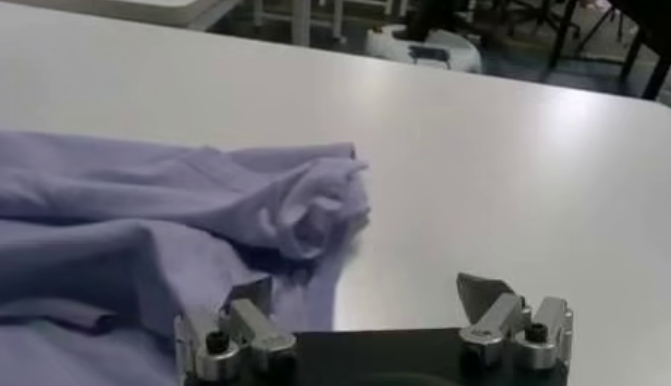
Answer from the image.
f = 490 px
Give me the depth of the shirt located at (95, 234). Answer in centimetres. 23.8 centimetres, roughly.
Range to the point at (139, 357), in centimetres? It's 22.3 centimetres away.
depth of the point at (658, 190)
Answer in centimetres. 37.7 centimetres or so.
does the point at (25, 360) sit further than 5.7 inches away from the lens yes
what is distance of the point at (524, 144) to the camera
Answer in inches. The camera is 16.7 inches from the point at (524, 144).
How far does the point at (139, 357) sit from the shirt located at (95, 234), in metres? Estimated: 0.062 metres.
